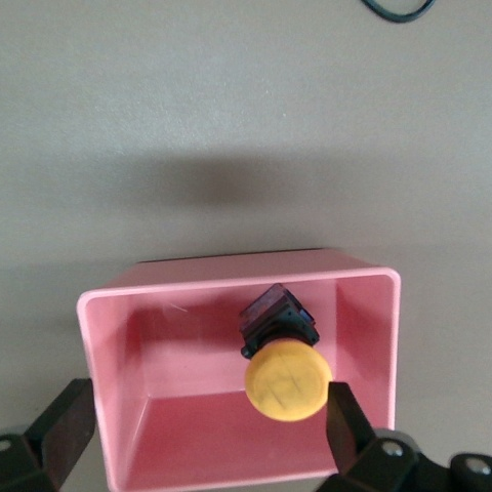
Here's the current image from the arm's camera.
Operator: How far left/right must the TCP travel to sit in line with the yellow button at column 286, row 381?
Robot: Probably 3.1 cm to the right.
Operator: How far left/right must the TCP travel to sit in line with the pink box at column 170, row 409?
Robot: Probably 3.3 cm to the left.
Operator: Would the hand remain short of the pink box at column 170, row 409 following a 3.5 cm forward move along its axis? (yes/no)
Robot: Yes.
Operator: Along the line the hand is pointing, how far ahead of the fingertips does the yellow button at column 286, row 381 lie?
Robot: Roughly 1.0 cm.
